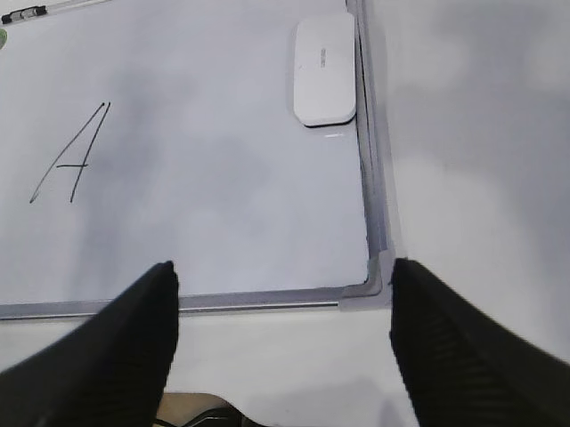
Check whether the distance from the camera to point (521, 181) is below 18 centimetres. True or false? false
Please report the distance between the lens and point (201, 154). ~47.6 centimetres
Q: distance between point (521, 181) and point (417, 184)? ~8.7 centimetres
